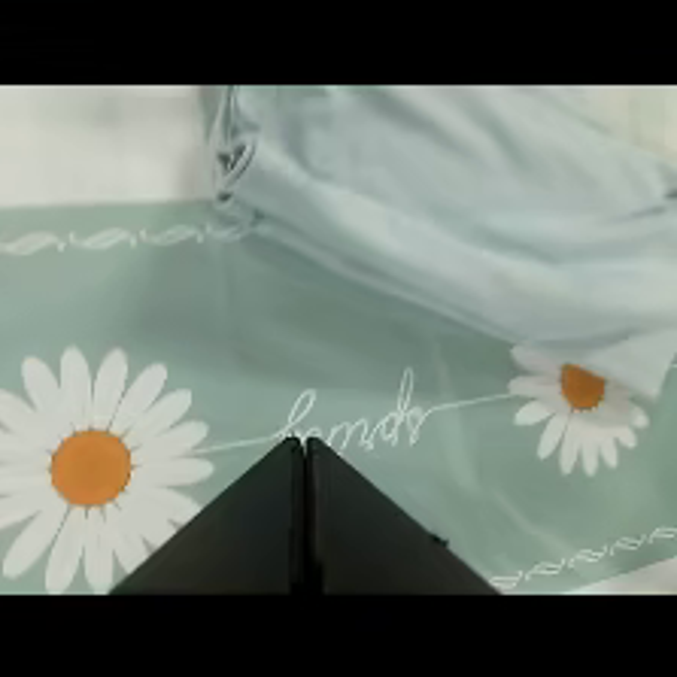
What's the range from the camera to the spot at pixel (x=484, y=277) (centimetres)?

About 45.8 centimetres.

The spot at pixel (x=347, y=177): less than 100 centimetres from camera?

Yes.

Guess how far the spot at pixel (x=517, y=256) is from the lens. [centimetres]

About 47.1 centimetres.

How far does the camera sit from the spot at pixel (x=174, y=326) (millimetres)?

About 372 millimetres.

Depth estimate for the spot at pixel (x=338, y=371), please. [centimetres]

About 41.0 centimetres.

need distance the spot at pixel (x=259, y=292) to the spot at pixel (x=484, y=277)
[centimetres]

About 14.9 centimetres.

